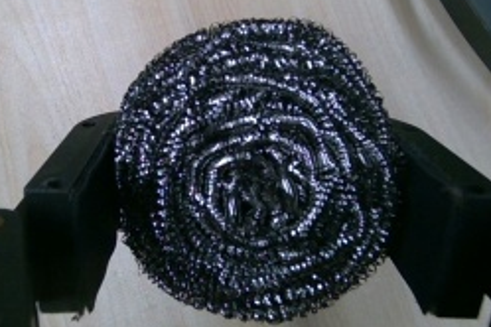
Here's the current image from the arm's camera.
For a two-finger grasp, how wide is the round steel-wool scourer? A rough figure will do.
Somewhere near 2in.

